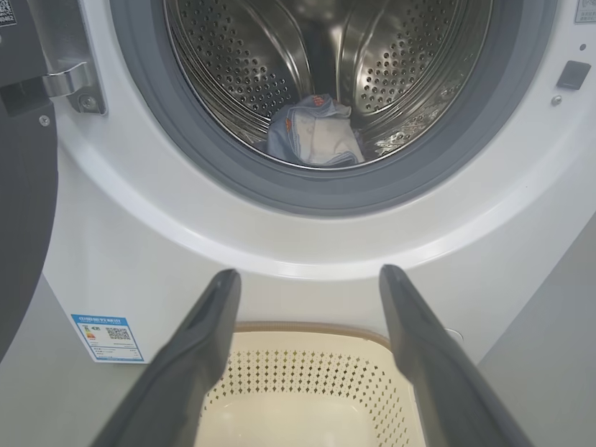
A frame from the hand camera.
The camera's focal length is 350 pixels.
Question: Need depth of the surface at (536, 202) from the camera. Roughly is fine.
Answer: 32 centimetres

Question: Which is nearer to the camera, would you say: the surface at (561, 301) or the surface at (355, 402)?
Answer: the surface at (355, 402)

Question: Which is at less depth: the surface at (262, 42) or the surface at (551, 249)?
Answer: the surface at (551, 249)

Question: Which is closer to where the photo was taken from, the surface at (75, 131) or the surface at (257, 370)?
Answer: the surface at (75, 131)

